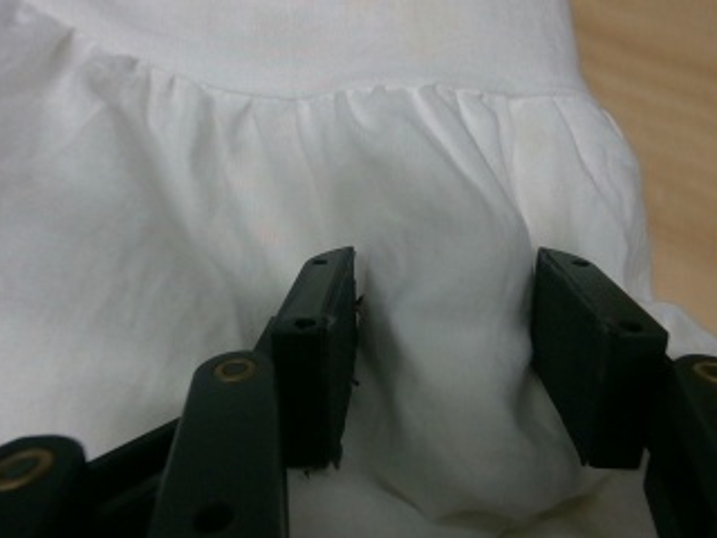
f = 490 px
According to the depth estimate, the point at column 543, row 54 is 14.3cm from the camera.
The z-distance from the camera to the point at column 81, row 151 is 13.0cm.
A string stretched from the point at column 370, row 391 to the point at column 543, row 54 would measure 11.5cm.
